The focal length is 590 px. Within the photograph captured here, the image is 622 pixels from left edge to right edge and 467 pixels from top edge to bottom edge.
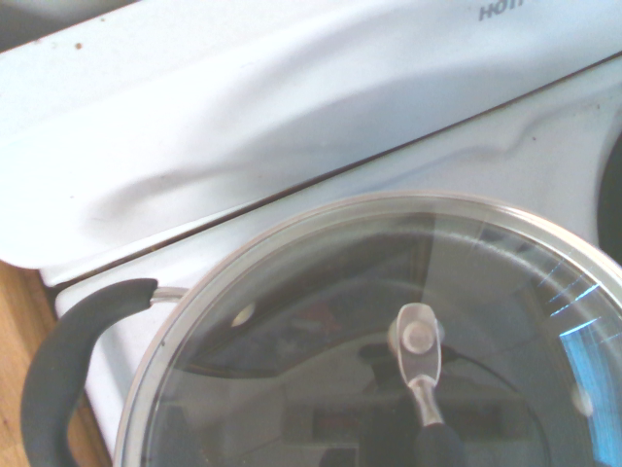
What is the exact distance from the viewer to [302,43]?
0.23 m

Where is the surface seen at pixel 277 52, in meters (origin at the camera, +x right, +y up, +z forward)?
(-0.013, 0.068, 0.228)

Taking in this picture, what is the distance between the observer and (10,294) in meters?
0.29

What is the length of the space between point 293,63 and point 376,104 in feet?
0.20

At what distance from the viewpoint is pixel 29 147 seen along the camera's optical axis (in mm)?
217

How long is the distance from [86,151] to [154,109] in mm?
31

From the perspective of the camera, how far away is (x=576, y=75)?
33.7cm

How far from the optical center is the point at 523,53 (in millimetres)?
298

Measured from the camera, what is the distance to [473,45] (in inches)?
10.79

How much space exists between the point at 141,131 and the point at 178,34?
0.04 meters

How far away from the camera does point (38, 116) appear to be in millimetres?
214

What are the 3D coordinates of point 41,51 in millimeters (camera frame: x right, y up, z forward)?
(-99, 65, 219)

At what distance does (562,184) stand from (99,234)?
246mm

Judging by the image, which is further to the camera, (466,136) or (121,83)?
(466,136)

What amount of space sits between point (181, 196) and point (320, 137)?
7.3 centimetres

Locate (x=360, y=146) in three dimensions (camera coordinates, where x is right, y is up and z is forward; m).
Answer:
(0.025, 0.043, 0.310)

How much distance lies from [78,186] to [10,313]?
0.282 ft

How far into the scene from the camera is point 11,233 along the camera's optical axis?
9.85 inches

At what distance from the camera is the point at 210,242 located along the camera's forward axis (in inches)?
11.96

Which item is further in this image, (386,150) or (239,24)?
(386,150)
